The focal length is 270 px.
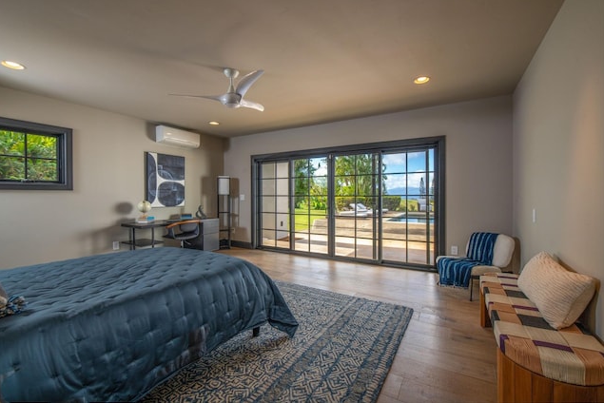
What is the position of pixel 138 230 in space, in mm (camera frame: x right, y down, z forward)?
(-2886, 513, 4791)

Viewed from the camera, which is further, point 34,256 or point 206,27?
point 34,256

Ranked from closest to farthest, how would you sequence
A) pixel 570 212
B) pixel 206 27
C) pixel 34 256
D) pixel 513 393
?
pixel 513 393 → pixel 570 212 → pixel 206 27 → pixel 34 256

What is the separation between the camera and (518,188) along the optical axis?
3.32 m

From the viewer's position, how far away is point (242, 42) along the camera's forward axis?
7.80 feet

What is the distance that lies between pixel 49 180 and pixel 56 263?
2373 millimetres

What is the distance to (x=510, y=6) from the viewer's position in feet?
6.28

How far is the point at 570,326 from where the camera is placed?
1532 mm

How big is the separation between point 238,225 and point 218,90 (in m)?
3.46

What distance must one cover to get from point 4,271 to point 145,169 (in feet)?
10.2

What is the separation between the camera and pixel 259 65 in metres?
2.77

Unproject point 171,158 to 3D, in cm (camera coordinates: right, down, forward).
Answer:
(-253, -84, 527)

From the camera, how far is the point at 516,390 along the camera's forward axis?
133cm

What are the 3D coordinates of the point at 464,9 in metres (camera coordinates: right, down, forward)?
(1.18, -1.38, 1.96)

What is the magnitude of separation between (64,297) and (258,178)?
464 cm

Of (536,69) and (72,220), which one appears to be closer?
(536,69)

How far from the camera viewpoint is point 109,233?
14.4 ft

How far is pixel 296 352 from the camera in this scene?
2084 millimetres

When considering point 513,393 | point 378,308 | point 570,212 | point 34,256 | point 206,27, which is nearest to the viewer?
point 513,393

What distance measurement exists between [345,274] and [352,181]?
65.5 inches

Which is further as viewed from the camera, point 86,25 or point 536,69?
point 536,69

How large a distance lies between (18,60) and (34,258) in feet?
8.08

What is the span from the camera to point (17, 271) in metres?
2.00
